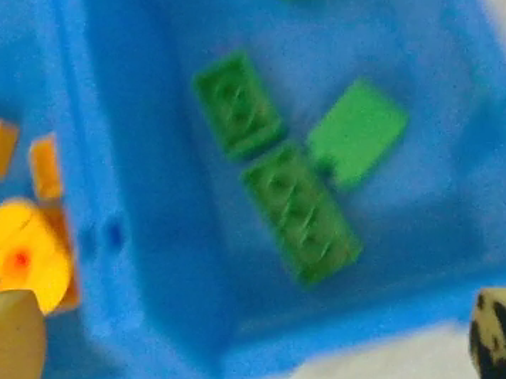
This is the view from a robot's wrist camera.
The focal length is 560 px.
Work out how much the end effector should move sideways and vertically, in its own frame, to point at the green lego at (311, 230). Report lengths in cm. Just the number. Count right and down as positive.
[2.9, 9.9]
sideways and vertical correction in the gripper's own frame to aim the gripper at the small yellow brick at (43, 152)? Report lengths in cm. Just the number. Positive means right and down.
[-11.6, 8.8]
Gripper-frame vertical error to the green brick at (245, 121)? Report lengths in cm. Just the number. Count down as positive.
6.3
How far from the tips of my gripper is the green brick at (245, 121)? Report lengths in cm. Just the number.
20.2
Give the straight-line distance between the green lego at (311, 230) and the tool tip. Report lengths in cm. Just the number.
18.0
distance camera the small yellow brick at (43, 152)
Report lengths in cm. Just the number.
31.2
